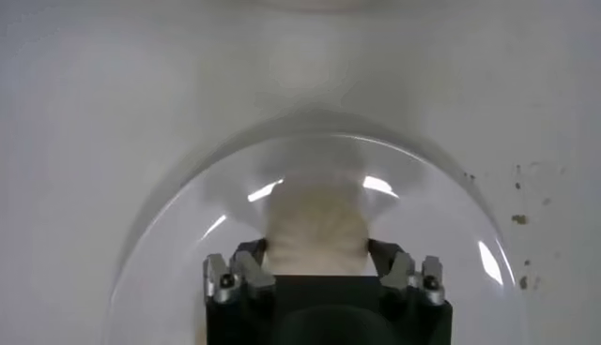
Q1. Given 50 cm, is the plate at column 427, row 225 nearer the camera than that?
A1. yes

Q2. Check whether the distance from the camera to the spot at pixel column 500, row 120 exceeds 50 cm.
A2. no

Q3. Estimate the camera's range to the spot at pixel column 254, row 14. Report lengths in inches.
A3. 10.0 in

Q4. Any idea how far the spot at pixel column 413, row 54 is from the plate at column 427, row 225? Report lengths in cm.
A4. 14.7 cm

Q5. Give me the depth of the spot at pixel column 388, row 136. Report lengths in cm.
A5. 26.3 cm

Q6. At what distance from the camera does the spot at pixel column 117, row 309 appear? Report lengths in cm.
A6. 21.7 cm

